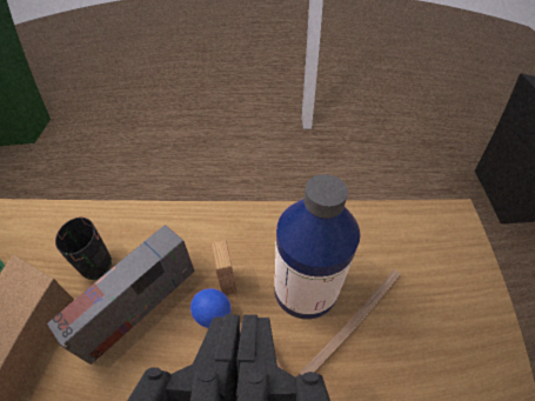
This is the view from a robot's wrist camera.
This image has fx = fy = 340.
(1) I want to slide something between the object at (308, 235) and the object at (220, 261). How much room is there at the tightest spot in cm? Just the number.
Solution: 4.0
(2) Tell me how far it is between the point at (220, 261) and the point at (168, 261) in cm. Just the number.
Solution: 5.3
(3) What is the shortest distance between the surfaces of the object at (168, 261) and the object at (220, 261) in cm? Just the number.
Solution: 2.6
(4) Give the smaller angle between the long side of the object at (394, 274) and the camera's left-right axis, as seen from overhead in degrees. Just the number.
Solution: 44
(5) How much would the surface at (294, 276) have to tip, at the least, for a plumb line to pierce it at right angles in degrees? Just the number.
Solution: 90
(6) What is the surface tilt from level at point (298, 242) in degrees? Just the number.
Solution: 56
